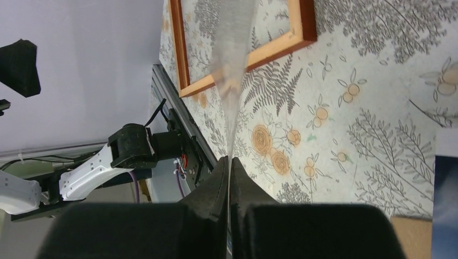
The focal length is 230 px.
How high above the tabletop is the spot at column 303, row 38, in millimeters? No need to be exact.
19
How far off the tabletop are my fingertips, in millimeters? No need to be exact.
111
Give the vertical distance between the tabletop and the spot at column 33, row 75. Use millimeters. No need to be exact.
239
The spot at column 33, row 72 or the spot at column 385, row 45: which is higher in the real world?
spot at column 33, row 72
